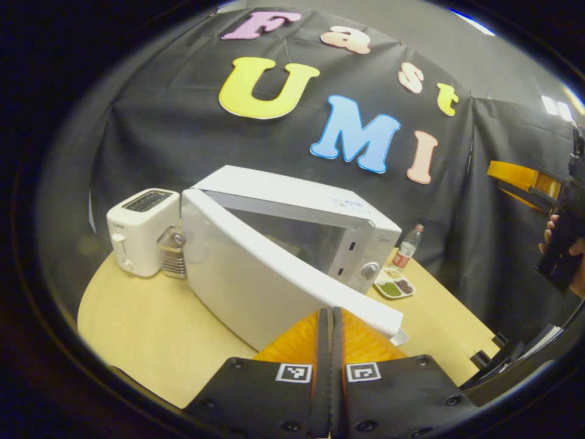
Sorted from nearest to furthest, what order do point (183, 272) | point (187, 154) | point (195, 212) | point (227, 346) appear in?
1. point (195, 212)
2. point (227, 346)
3. point (183, 272)
4. point (187, 154)

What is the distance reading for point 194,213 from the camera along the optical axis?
25.2 cm

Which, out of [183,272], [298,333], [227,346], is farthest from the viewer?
[183,272]

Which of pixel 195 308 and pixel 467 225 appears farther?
pixel 467 225

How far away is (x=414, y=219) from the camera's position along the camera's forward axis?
0.889 m

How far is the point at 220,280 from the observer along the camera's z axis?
24.6 cm

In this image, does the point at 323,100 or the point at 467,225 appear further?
the point at 467,225

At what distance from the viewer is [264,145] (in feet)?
2.106

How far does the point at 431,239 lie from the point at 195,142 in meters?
1.270

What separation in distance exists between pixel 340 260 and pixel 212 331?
338mm

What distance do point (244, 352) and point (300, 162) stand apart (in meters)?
0.680

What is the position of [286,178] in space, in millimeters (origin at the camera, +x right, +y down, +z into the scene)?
(-21, -131, 547)

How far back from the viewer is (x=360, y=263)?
0.392 metres

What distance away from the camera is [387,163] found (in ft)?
2.476

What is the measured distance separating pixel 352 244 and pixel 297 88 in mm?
655

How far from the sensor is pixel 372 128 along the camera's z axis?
68.7 centimetres

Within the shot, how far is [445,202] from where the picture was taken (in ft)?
2.826

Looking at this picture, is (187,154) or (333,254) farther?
(187,154)

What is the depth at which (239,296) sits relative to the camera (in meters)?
0.222

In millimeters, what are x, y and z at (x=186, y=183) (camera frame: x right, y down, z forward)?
(-382, -143, 607)

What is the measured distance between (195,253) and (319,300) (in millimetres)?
226

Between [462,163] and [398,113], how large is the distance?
0.560 metres

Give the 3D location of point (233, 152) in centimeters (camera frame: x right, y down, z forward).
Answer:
(-21.5, -25.9, 62.2)
